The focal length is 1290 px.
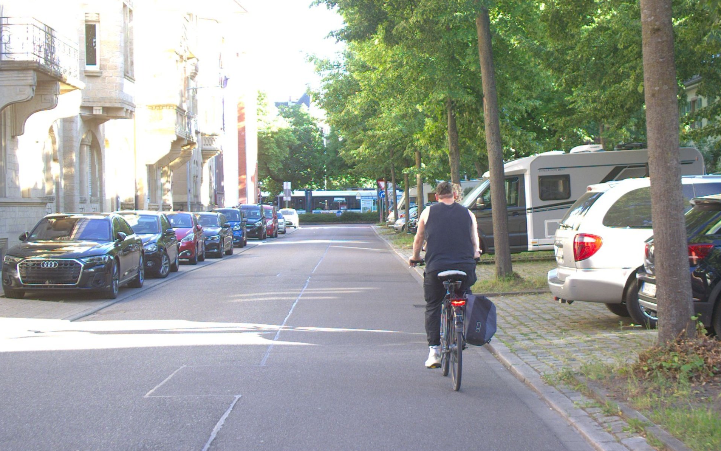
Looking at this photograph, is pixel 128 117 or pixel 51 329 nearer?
pixel 51 329

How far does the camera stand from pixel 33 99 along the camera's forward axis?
27285 mm

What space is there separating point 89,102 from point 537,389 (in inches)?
905

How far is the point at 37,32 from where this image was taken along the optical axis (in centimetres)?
3112

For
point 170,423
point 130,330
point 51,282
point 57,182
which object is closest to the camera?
point 170,423

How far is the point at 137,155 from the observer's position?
1850 inches

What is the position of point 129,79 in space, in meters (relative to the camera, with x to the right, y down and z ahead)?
(-6.65, -4.18, 37.22)

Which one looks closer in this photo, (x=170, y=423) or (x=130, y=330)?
(x=170, y=423)

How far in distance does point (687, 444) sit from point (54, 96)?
78.3 ft

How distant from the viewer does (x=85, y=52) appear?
1426 inches

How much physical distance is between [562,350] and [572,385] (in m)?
2.63

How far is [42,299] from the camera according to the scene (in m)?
21.1

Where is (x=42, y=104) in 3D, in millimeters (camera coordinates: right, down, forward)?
(-7240, -2729, 29460)

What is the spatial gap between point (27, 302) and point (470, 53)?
1633 cm

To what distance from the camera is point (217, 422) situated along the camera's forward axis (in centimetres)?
877

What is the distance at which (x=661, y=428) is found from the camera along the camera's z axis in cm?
817

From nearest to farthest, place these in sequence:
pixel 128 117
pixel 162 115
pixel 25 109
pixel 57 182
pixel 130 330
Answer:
pixel 130 330
pixel 25 109
pixel 57 182
pixel 128 117
pixel 162 115

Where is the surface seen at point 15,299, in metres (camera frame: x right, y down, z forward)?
(-5.54, 1.18, 20.78)

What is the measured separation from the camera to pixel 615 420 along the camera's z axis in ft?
29.1

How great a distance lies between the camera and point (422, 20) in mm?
20876

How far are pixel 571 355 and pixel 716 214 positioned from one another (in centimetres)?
201

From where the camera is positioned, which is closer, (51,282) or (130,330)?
(130,330)

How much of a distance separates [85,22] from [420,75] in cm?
973
